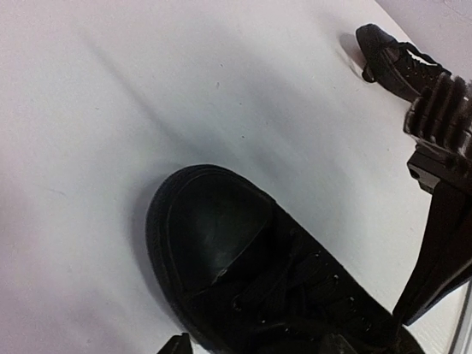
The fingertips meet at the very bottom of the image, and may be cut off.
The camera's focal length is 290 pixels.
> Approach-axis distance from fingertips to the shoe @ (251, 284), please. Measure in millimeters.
44
